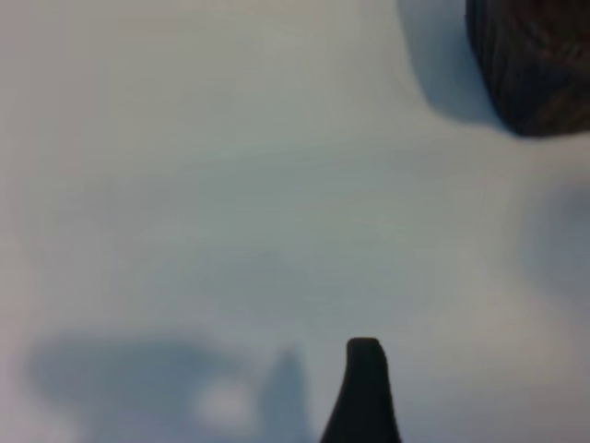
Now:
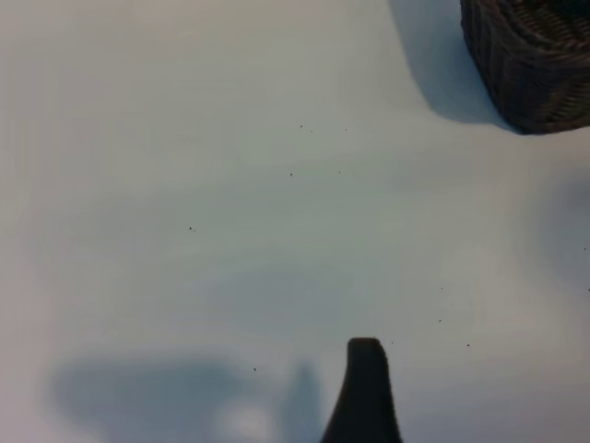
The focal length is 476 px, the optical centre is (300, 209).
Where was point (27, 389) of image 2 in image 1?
[5, 371]
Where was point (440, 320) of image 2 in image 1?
[429, 320]
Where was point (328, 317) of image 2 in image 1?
[317, 311]
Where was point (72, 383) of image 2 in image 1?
[52, 368]
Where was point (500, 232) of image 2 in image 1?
[493, 233]
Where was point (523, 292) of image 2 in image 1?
[512, 295]
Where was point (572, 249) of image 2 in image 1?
[562, 254]
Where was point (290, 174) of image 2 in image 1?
[285, 164]
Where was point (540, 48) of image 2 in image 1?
[547, 50]
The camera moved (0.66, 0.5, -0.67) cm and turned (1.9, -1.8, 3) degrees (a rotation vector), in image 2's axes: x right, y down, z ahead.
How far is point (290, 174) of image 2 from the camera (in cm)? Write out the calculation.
Match in image 1: (285, 164)
Lens distortion: small
Corrected for the turn = (285, 164) rotated by (-1.9, 1.8, -3) degrees = (298, 180)
Shift in x = 298 − 290 = 8 px, too small to triangulate
Depth by eye ≈ 39.0 cm
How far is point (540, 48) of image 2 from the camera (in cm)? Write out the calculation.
Match in image 1: (547, 50)
Lens distortion: small
Corrected for the turn = (547, 50) rotated by (-1.9, 1.8, -3) degrees = (555, 52)
Shift in x = 555 − 540 = 15 px
Pixels from centre = 555 − 300 = 255 px
Depth = (focal length × move right − pixels from centre × move ahead) / shift = (476 × 0.66 − 255 × (-0.67)) / 15 = (314.16 − (-170.85)) / 15 = 485.01 / 15 = 32.3 cm
